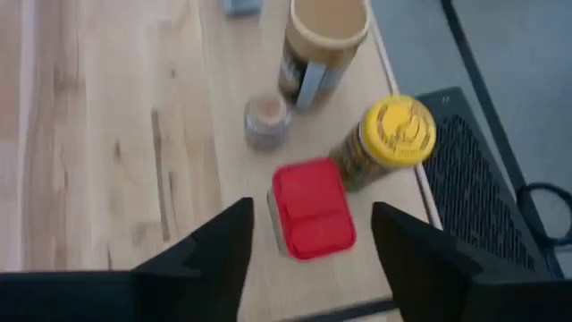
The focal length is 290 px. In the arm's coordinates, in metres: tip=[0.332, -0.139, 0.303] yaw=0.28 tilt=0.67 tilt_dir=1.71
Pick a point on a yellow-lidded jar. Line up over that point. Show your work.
Yellow-lidded jar: pixel (392, 134)
Spot straight below the gripper: (289, 230)
Offset right in the image ≈ 0.063 m
Offset up in the image ≈ 0.058 m
Image right, in the arm's axes = (cos(yaw), sin(yaw)) = (cos(0.28), sin(0.28)) = (0.961, 0.276)
Image up, in the arm's axes = (-sin(yaw), cos(yaw)) = (-0.276, 0.961)
Move = offset right × image right + offset up × image up = 0.063 × (0.961, 0.276) + 0.058 × (-0.276, 0.961) = (0.045, 0.073) m
Goal = tip + move = (0.332, -0.139) + (0.045, 0.073) = (0.377, -0.066) m
Length of the move = √(0.045² + 0.073²) = 0.086 m
Lined up before the move (within 0.02 m)? 0.086 ≥ 0.02, so no
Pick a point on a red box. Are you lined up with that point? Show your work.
Red box: pixel (311, 210)
Spot straight below the gripper: (289, 230)
Offset right in the image ≈ 0.014 m
Offset up in the image ≈ 0.014 m
Image right, in the arm's axes = (cos(yaw), sin(yaw)) = (cos(0.28), sin(0.28)) = (0.961, 0.276)
Image up, in the arm's axes = (-sin(yaw), cos(yaw)) = (-0.276, 0.961)
Move = offset right × image right + offset up × image up = 0.014 × (0.961, 0.276) + 0.014 × (-0.276, 0.961) = (0.010, 0.017) m
Goal = tip + move = (0.332, -0.139) + (0.010, 0.017) = (0.342, -0.122) m
Length of the move = √(0.010² + 0.017²) = 0.01972 m
Lined up (within 0.02 m)? 0.01972 < 0.02, so yes
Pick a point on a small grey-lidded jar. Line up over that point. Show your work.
Small grey-lidded jar: pixel (266, 121)
Spot straight below the gripper: (289, 230)
Offset right in the image ≈ -0.016 m
Offset up in the image ≈ 0.087 m
Image right, in the arm's axes = (cos(yaw), sin(yaw)) = (cos(0.28), sin(0.28)) = (0.961, 0.276)
Image up, in the arm's axes = (-sin(yaw), cos(yaw)) = (-0.276, 0.961)
Move = offset right × image right + offset up × image up = -0.016 × (0.961, 0.276) + 0.087 × (-0.276, 0.961) = (-0.039, 0.079) m
Goal = tip + move = (0.332, -0.139) + (-0.039, 0.079) = (0.293, -0.060) m
Length of the move = √((-0.039)² + 0.079²) = 0.088 m
Lined up before the move (within 0.02 m)? 0.088 ≥ 0.02, so no
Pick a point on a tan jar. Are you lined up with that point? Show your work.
Tan jar: pixel (326, 36)
Spot straight below the gripper: (289, 230)
Offset right in the image ≈ 0.022 m
Offset up in the image ≈ 0.128 m
Image right, in the arm's axes = (cos(yaw), sin(yaw)) = (cos(0.28), sin(0.28)) = (0.961, 0.276)
Image up, in the arm's axes = (-sin(yaw), cos(yaw)) = (-0.276, 0.961)
Move = offset right × image right + offset up × image up = 0.022 × (0.961, 0.276) + 0.128 × (-0.276, 0.961) = (-0.014, 0.129) m
Goal = tip + move = (0.332, -0.139) + (-0.014, 0.129) = (0.318, -0.010) m
Length of the move = √((-0.014)² + 0.129²) = 0.130 m
Lined up (within 0.02 m)? 0.130 ≥ 0.02, so no
